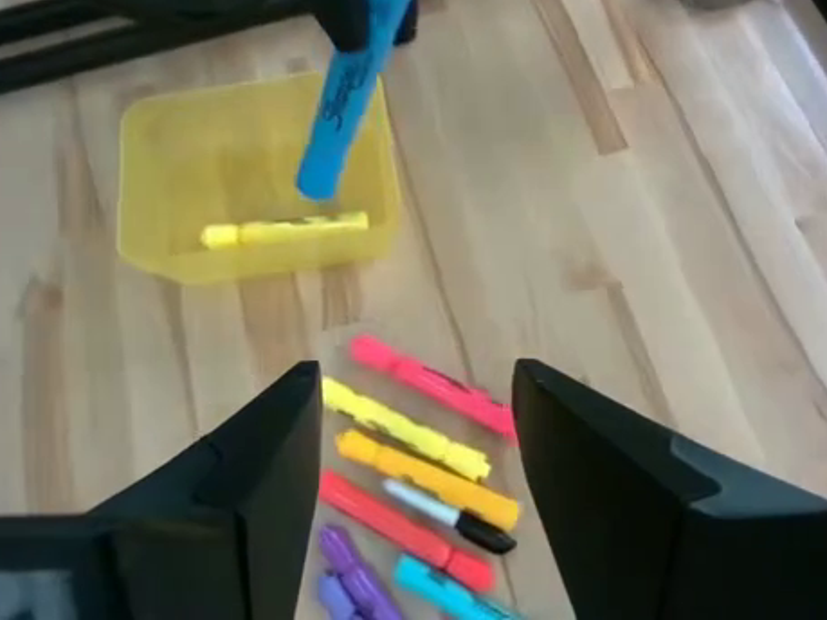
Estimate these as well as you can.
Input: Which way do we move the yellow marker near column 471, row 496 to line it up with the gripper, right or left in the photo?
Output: left
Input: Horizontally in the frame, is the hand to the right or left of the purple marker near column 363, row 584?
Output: right
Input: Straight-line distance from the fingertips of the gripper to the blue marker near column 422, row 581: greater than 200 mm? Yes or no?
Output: yes
